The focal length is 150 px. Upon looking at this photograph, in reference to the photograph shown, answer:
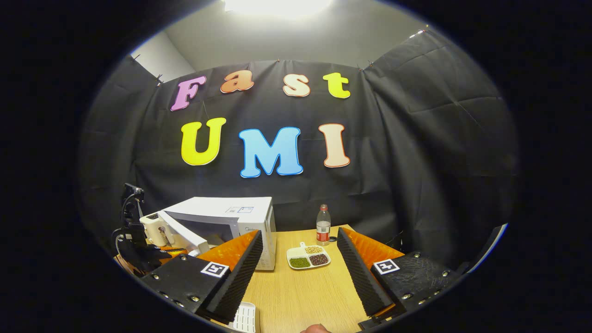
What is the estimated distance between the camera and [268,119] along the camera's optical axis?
0.781 metres

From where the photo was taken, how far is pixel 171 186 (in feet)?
2.216

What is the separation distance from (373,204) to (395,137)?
46.6 centimetres

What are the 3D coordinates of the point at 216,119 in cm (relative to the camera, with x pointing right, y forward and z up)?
(-47.7, 73.5, 33.8)

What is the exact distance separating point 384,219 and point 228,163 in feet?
3.228

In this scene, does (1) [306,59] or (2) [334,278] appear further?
(1) [306,59]

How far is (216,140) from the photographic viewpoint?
2.396 ft

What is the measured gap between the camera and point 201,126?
2.362 ft

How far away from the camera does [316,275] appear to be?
0.361 metres

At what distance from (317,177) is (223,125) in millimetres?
637

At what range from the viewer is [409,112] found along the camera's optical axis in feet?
1.863

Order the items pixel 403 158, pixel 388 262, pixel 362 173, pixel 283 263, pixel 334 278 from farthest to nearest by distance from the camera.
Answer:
pixel 362 173 → pixel 403 158 → pixel 283 263 → pixel 334 278 → pixel 388 262

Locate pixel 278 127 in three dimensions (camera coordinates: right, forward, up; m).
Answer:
(-0.104, 0.787, 0.262)

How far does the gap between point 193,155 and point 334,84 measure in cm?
104.1

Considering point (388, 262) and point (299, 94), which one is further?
point (299, 94)

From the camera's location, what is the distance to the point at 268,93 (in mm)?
790

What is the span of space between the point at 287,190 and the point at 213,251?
2.261ft

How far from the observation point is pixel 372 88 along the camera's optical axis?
0.814 metres

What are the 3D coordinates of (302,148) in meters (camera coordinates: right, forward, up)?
(0.027, 0.796, 0.132)

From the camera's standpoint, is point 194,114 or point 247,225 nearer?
point 247,225

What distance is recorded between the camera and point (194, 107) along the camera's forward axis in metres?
0.712

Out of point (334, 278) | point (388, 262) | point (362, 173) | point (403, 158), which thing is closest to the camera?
point (388, 262)

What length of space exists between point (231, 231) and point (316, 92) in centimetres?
94.8
